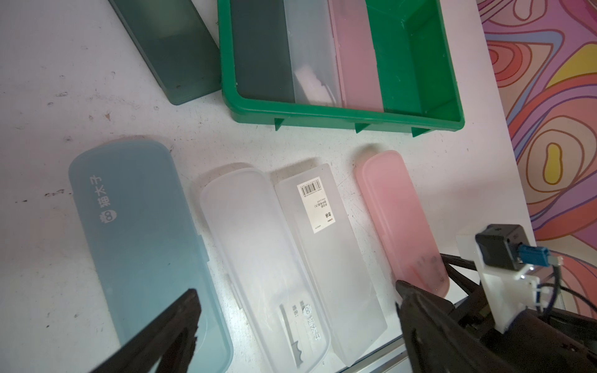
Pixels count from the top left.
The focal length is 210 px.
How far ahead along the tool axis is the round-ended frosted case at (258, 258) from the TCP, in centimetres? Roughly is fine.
10
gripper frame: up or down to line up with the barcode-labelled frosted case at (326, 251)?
down
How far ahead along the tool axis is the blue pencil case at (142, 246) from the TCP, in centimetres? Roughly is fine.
7
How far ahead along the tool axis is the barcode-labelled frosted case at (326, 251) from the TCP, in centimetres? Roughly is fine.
12
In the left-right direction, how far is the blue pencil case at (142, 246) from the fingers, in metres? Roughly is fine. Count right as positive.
-0.13
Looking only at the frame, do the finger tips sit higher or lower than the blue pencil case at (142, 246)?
lower
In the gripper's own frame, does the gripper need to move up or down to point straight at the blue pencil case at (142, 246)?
down
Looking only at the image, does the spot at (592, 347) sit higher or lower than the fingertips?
lower
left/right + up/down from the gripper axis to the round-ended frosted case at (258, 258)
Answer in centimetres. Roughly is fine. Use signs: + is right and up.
-4, -8
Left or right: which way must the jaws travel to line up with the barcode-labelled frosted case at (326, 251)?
right
